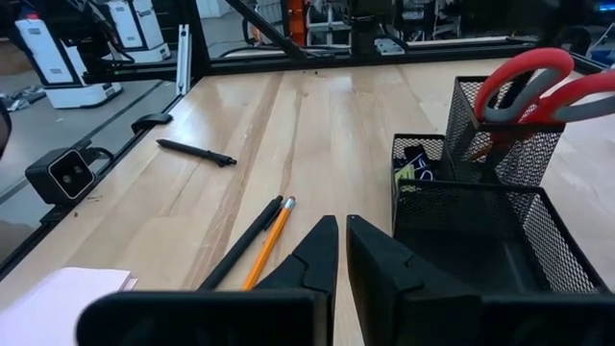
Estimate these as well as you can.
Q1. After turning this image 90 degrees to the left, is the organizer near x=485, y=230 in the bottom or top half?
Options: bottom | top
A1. top

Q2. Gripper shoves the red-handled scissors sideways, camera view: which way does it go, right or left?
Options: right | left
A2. right

